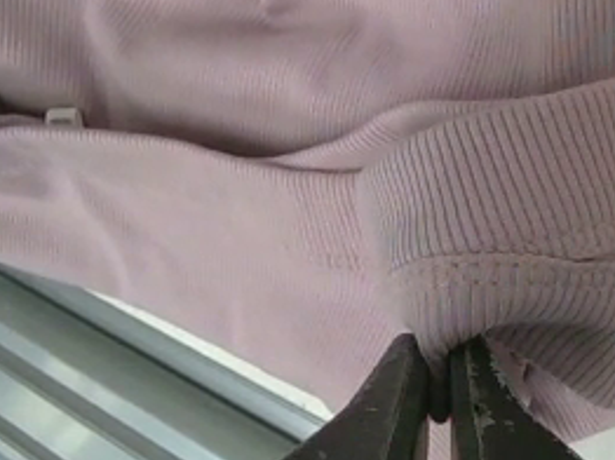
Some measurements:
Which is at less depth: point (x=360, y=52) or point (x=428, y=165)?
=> point (x=428, y=165)
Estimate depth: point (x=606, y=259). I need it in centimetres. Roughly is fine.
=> 14 cm
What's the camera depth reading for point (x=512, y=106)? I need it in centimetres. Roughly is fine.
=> 14 cm
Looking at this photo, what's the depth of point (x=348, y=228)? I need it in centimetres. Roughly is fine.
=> 20 cm
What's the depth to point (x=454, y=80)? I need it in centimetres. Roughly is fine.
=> 18 cm
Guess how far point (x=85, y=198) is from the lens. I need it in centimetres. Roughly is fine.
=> 27 cm
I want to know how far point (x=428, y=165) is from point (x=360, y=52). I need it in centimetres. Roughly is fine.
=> 7 cm
